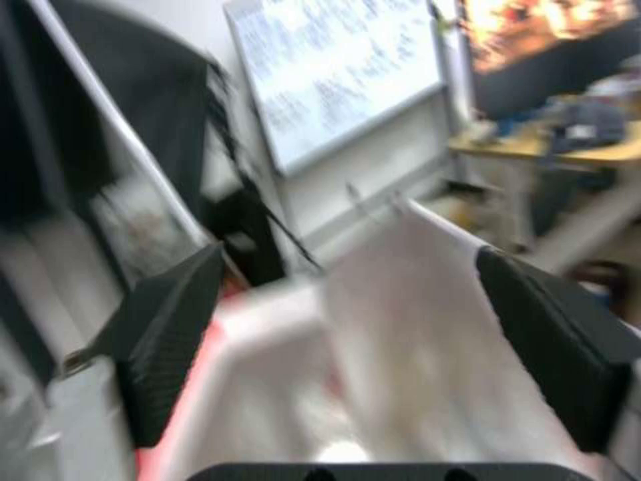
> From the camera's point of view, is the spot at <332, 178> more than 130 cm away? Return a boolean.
True
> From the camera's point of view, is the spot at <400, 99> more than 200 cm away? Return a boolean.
True
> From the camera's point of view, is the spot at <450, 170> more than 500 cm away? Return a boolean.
False
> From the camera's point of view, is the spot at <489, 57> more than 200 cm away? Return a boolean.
False
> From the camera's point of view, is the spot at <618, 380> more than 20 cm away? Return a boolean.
False
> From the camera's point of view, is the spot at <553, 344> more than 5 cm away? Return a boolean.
True
